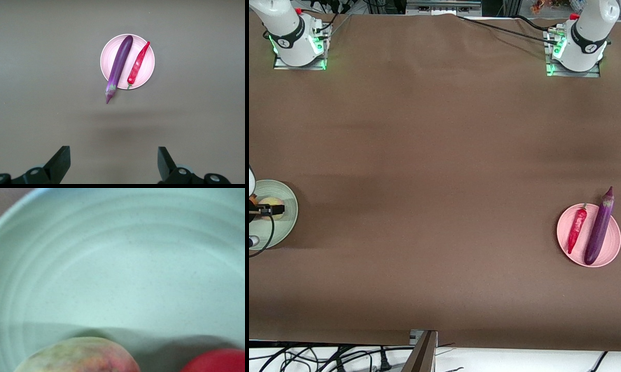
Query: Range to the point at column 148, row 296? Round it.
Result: 16 centimeters.
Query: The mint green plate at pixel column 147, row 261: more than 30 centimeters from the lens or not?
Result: No.
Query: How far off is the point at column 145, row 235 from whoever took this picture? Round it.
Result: 15 centimeters.
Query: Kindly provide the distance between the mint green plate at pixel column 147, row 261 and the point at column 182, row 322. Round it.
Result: 4 centimeters.
